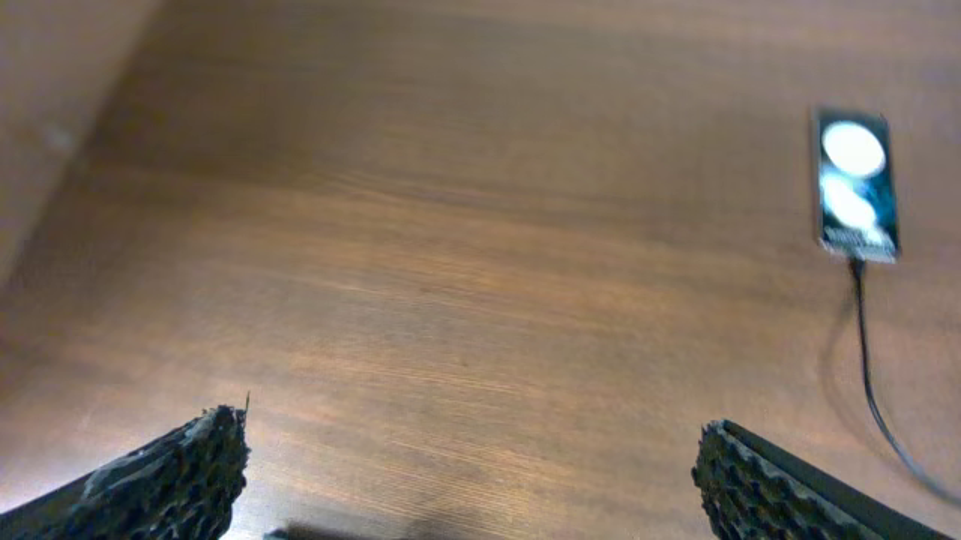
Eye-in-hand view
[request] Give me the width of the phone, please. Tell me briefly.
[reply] Best guess: 0.076 metres.
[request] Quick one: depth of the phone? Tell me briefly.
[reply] Roughly 0.508 metres from the viewpoint.
